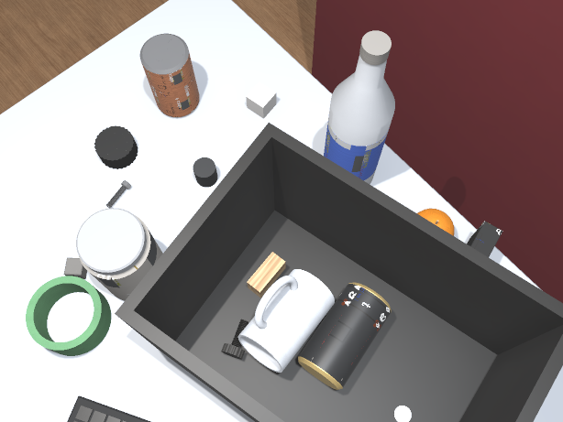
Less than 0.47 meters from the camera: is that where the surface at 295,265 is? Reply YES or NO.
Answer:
NO
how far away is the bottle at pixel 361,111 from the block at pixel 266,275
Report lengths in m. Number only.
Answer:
0.252
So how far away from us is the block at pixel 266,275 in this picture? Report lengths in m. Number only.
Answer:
0.808
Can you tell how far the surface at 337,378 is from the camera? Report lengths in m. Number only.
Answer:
0.734
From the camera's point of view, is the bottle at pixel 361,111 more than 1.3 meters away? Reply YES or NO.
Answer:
NO
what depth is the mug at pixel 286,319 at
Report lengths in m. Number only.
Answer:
0.736
